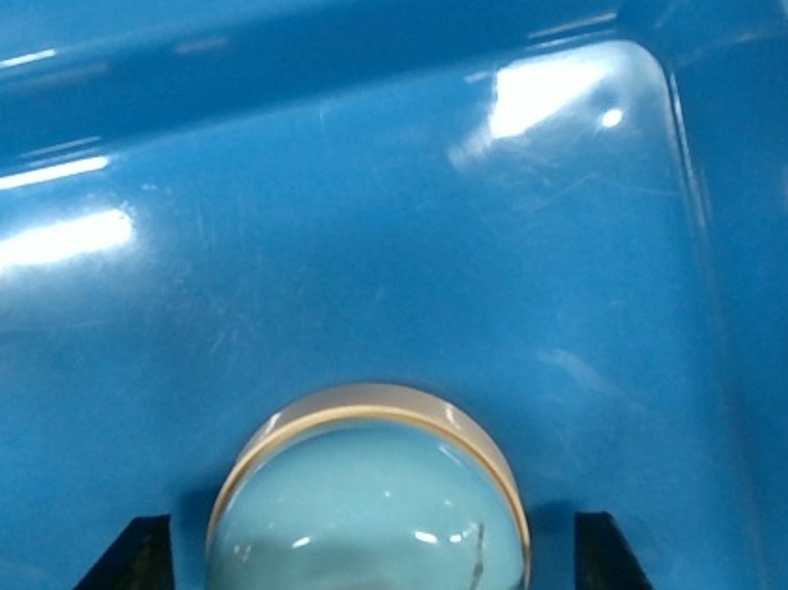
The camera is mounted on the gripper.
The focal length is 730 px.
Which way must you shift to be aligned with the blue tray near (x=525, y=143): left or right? right
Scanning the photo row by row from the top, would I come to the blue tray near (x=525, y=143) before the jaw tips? yes
